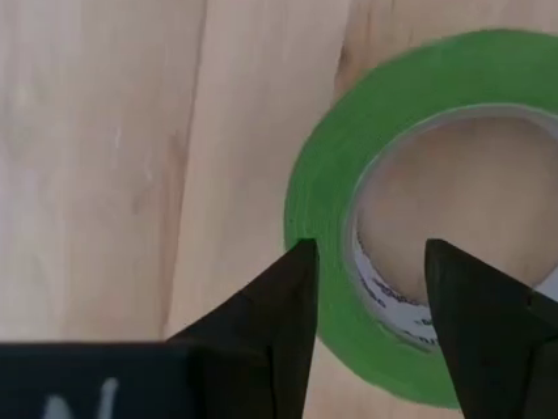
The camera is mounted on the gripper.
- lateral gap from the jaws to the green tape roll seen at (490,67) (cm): right by 3.2
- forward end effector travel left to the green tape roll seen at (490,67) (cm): 2.3
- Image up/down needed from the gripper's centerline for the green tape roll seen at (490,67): up
